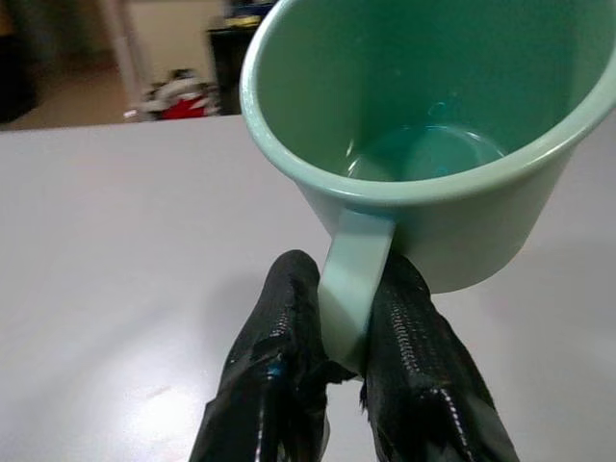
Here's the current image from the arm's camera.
Q: Locate the mug handle and estimate the distance from the camera (centimeters).
A: x=348, y=290, 7.7 cm
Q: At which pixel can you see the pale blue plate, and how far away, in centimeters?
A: I can't see the pale blue plate here.
